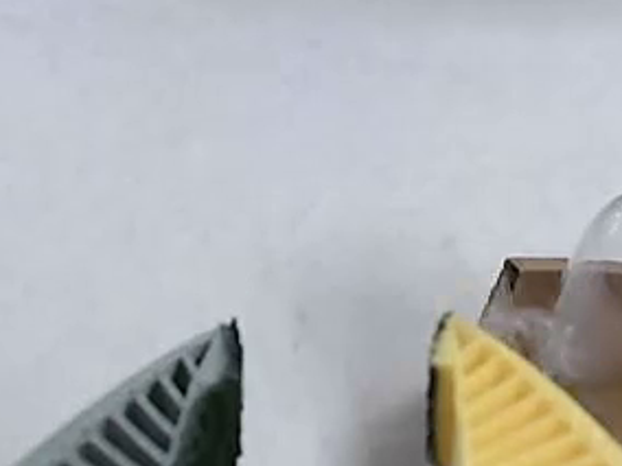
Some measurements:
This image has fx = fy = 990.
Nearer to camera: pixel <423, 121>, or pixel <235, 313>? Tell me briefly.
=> It's pixel <235, 313>.
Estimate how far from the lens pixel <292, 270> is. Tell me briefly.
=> It's about 29.9 cm away.
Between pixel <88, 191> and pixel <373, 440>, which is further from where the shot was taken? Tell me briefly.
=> That would be pixel <88, 191>.
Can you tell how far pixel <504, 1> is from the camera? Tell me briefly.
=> Its depth is about 40.6 cm.
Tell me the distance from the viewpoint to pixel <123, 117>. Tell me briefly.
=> It's 33.5 cm away.
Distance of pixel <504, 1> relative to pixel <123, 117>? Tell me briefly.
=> About 17.1 cm.
